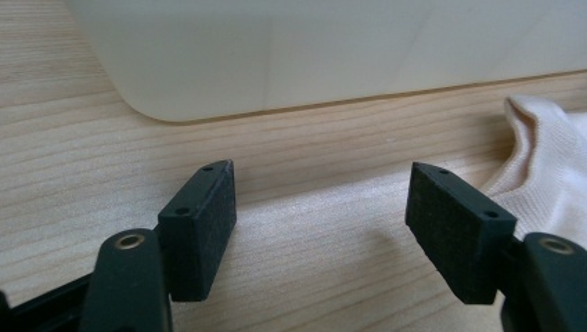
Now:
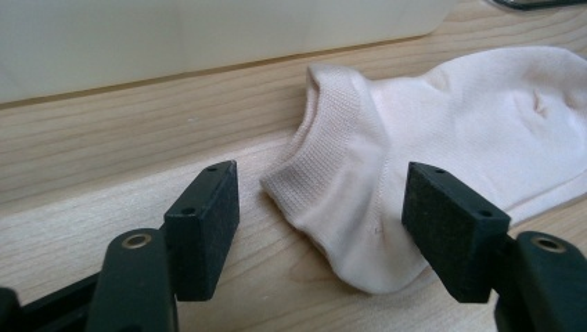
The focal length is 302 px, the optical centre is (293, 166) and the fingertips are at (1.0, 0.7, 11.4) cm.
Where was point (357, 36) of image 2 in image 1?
[537, 68]
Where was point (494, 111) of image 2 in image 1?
out of view
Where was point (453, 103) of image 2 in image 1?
out of view
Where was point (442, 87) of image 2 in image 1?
out of view
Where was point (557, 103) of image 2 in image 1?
out of view
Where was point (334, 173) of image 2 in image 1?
[554, 205]
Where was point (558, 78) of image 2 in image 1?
out of view
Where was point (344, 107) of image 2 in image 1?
[561, 140]
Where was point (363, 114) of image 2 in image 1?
[579, 148]
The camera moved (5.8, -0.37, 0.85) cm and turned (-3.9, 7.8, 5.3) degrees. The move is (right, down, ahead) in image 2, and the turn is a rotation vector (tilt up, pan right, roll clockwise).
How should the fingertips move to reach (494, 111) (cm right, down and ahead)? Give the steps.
Match in image 1: out of view, so can't triangulate
Estimated depth ≈ 15.2 cm
Right of the camera ≈ 10.3 cm
Down from the camera ≈ -2.8 cm
Offset = (right, down, depth) - fingertips = (10.3, -2.8, 15.2) - (1.0, 0.7, 11.4) = (9.3, -3.5, 3.8) cm
Between the fingers? no
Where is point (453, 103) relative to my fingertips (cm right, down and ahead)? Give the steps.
Match in image 1: out of view, so can't triangulate
Estimated depth ≈ 13.6 cm
Right of the camera = (x - centre x) · depth / focal length = (453 - 293) · 13.6 / 302 = 7.2 cm
Down from the camera = (y - centre y) · depth / focal length = (103 - 166) · 13.6 / 302 = -2.8 cm
Offset = (right, down, depth) - fingertips = (7.2, -2.8, 13.6) - (1.0, 0.7, 11.4) = (6.2, -3.5, 2.2) cm
Between the fingers? no
